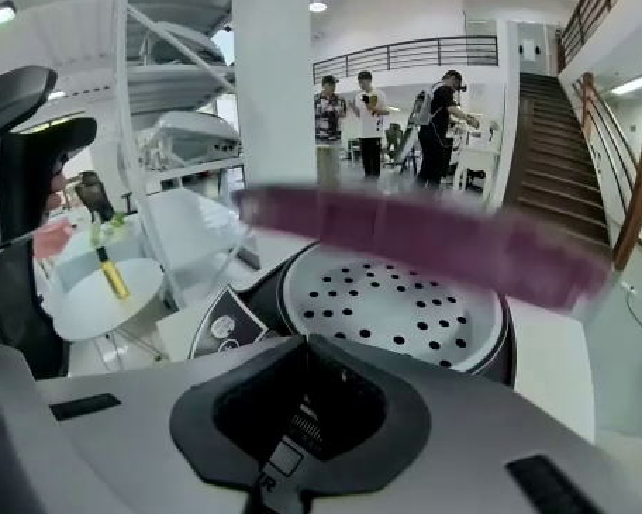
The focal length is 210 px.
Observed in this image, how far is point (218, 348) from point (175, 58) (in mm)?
1034

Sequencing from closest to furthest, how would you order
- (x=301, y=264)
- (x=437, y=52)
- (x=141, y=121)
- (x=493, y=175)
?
(x=301, y=264), (x=141, y=121), (x=493, y=175), (x=437, y=52)

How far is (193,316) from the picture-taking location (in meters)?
0.43

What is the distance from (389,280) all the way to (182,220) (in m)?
1.51

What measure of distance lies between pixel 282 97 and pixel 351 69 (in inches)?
278.16

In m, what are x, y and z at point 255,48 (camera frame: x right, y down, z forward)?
(-0.229, -0.749, 0.536)

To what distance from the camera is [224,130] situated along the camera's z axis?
816mm

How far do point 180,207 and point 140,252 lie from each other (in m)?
0.58

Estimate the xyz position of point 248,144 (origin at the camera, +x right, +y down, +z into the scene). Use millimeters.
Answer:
(-295, -459, 766)

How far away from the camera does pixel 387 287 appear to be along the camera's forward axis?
273mm

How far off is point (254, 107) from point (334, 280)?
756 millimetres

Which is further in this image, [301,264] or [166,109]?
[166,109]

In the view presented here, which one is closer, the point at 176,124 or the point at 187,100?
the point at 176,124

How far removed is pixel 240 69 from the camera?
0.61m

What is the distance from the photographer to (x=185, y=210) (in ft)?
4.90

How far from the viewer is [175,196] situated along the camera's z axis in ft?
6.24

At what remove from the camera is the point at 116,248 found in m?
0.99

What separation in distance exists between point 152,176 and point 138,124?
4.092ft

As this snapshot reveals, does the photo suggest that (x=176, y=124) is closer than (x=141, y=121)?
Yes

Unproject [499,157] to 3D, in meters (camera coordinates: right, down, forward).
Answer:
(1.821, -0.952, 1.664)

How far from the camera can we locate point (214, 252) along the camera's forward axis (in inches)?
37.90

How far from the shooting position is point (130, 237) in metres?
1.05

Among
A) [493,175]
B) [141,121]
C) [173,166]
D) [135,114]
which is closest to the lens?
[173,166]
